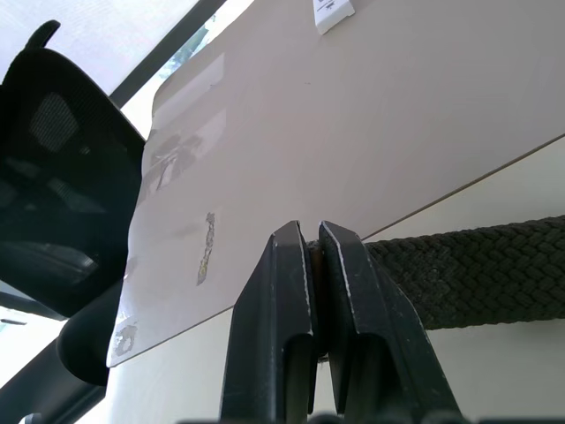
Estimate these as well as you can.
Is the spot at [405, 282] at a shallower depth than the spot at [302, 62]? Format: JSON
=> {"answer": true}
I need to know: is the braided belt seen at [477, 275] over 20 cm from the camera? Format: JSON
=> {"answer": false}
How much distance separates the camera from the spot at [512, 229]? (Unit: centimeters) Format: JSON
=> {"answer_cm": 10.0}
